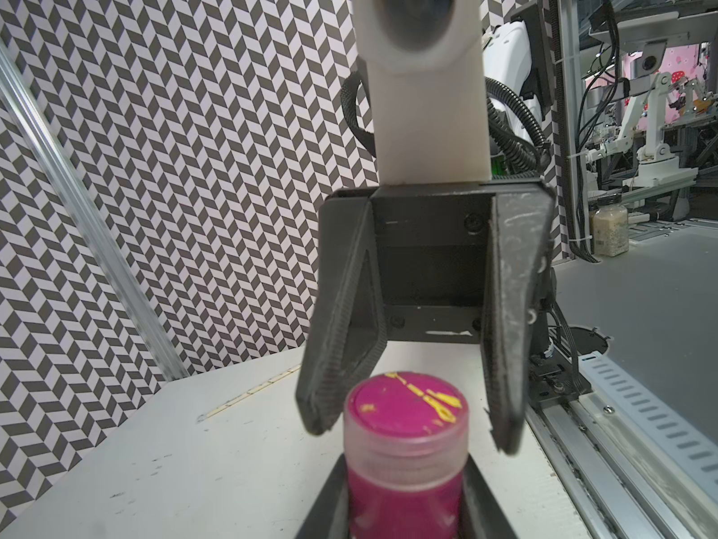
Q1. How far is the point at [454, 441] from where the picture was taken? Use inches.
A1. About 2.7 in.

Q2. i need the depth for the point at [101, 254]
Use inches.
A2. About 26.0 in.

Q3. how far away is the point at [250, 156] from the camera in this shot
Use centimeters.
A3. About 64.7 cm.

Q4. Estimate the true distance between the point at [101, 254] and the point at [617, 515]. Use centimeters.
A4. About 86.4 cm.

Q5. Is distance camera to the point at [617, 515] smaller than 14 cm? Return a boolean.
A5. False

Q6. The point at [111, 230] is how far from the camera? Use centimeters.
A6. About 68.3 cm.

